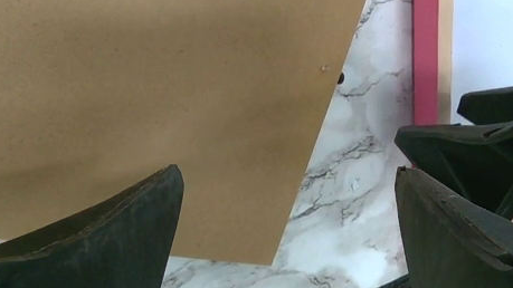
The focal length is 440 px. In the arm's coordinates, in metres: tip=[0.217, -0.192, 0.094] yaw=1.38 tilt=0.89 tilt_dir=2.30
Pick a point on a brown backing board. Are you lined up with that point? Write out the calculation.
Brown backing board: at (157, 5)
Where the gripper would land if lowered vertically: (197, 135)
Offset right in the picture ≈ -0.016 m
Offset up in the picture ≈ 0.061 m
Picture right, in the arm's axes = (cos(yaw), sin(yaw)) = (cos(1.38), sin(1.38)) = (0.190, 0.982)
Picture up, in the arm's axes = (-sin(yaw), cos(yaw)) = (-0.982, 0.190)
Move = offset right × picture right + offset up × picture up = -0.016 × (0.190, 0.982) + 0.061 × (-0.982, 0.190) = (-0.063, -0.004) m
Goal = tip + move = (0.217, -0.192) + (-0.063, -0.004) = (0.154, -0.196) m
Distance to move = √((-0.063)² + (-0.004)²) = 0.063 m
Lined up (within 0.02 m)? 0.063 ≥ 0.02, so no
